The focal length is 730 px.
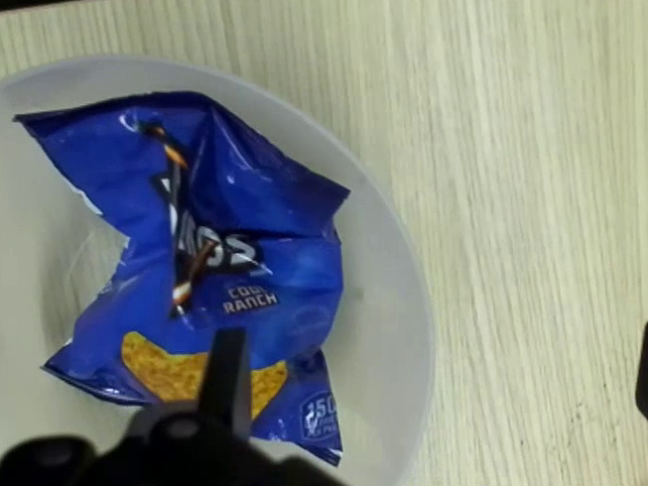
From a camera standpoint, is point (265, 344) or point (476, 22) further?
point (476, 22)

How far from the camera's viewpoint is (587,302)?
0.333 metres

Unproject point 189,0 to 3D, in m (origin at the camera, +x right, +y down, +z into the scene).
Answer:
(-0.058, -0.104, 0.316)

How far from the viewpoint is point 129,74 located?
257 mm

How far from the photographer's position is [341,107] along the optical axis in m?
0.322

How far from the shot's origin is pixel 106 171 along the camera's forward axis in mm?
243

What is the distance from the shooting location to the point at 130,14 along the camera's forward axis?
1.032ft

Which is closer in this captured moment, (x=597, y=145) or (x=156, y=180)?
(x=156, y=180)

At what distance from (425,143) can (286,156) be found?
8.9cm

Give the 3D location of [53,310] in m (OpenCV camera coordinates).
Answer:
(-0.122, 0.031, 0.323)

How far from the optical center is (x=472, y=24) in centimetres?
32.1

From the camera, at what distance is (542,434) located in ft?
1.106

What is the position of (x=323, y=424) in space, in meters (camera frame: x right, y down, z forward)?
(0.000, 0.067, 0.268)

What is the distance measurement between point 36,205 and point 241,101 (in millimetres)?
117

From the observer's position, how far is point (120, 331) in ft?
0.819

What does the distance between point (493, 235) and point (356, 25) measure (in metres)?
0.110

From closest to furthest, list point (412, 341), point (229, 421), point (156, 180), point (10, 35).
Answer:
1. point (229, 421)
2. point (156, 180)
3. point (412, 341)
4. point (10, 35)

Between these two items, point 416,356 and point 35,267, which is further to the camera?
point 35,267

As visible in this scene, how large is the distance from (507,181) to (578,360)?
8.9 cm

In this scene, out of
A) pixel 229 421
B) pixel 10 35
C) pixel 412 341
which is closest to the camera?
pixel 229 421

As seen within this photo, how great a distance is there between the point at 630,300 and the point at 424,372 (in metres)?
0.127

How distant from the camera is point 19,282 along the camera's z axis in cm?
31.8

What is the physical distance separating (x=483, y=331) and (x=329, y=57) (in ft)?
0.461
